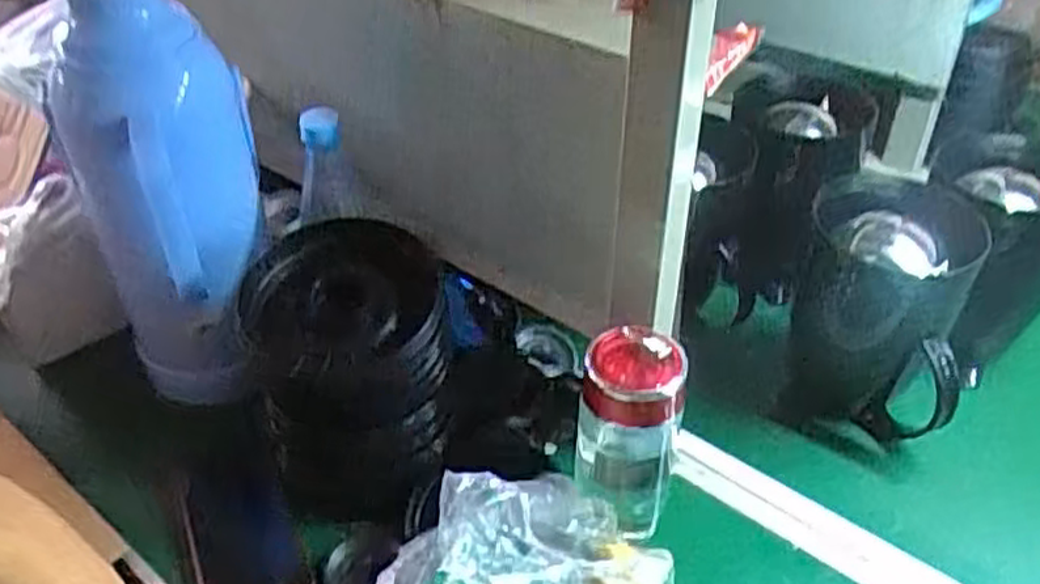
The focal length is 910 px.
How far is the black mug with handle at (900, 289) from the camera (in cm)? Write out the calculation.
Endpoints: (931, 182), (880, 441)
Actual size ≈ 23.2 cm
Size in the image = √((931 - 880)² + (441 - 182)²) = 264 px
Depth = focal length · actual size / size in the image = 910 · 23.2 / 264 = 80.0 cm
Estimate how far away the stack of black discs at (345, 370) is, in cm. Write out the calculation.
Endpoints: (343, 218), (343, 521)
Actual size ≈ 22.6 cm
Size in the image = 521 - 218 = 303 px
Depth = focal length · actual size / size in the image = 910 · 22.6 / 303 = 67.9 cm
